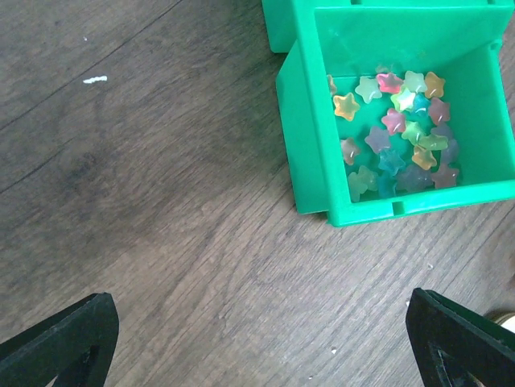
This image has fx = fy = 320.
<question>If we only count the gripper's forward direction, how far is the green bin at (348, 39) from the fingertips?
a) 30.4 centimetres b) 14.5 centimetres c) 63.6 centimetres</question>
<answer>b</answer>
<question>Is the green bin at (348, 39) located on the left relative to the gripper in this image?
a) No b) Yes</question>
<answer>a</answer>
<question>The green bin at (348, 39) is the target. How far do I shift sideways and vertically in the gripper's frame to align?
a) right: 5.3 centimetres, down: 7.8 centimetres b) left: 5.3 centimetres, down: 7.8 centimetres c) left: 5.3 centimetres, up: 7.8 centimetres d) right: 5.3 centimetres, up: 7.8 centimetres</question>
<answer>d</answer>
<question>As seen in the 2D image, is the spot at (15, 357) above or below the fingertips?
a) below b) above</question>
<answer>a</answer>
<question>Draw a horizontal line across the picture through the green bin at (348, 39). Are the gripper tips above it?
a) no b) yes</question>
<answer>a</answer>
